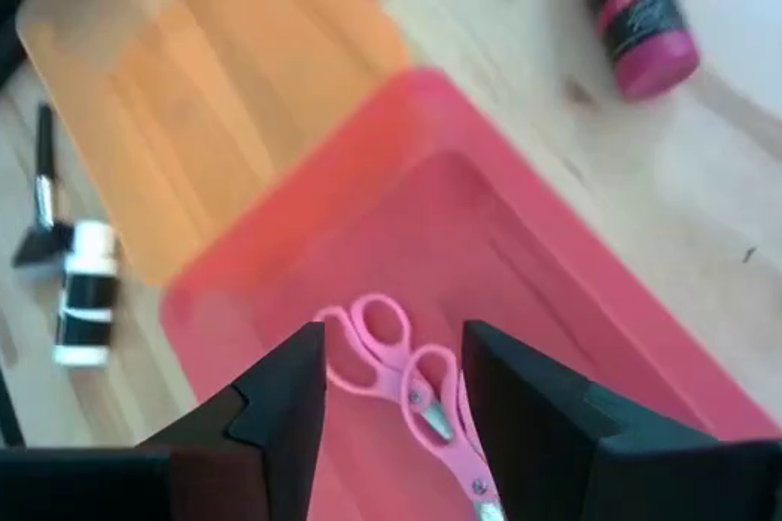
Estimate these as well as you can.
* **fingertip move to the pink paint bottle seen at (639, 24) (L/R, U/D, F/B):** 11.5 cm right, 8.1 cm up and 14.4 cm forward
* **the white bottle seen at (90, 268) L/R of the gripper:** Left
* **the white bottle seen at (90, 268) along-axis offset from fingertips:** 21.4 cm
* **the pink-handled scissors seen at (385, 356) approach depth from the jaw tips:** 13.1 cm
* **lateral move to align with the pink tray seen at (414, 215):** 2.0 cm right
* **the pink-handled scissors seen at (385, 356) vertical displacement from end effector boresight, wrist camera:** 8.2 cm down
* **depth to the pink tray seen at (414, 215):** 27.2 cm
